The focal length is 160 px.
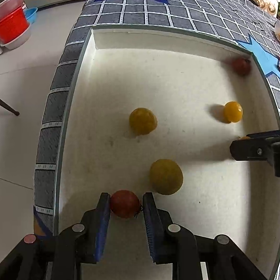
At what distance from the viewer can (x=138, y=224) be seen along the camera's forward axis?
118mm

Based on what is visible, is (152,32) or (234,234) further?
(152,32)

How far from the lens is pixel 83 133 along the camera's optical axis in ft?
0.452

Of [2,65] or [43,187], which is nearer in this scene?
[43,187]

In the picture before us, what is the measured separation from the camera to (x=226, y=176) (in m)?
0.135

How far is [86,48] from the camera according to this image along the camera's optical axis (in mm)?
138

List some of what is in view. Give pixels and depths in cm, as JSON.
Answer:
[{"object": "red cherry tomato", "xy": [124, 202], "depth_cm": 10.8}, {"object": "yellow tomato", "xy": [142, 121], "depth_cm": 12.8}, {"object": "white tray", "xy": [84, 86], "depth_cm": 14.1}, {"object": "dull yellow-green fruit", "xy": [166, 177], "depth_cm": 11.4}]

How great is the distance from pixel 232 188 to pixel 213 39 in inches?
6.70

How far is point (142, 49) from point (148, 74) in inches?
1.74

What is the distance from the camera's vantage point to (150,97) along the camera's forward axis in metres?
0.154

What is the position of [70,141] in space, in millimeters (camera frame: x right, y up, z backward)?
(-54, -1, -118)

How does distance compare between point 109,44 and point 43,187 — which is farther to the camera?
point 109,44

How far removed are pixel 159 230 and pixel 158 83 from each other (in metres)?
0.137

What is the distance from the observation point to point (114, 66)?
165 mm

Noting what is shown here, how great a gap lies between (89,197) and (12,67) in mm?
1298

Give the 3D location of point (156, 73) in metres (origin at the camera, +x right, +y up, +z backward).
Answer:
(0.019, 0.073, -0.165)

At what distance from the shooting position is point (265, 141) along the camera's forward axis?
0.089 metres

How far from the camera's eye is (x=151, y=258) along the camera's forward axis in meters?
0.110
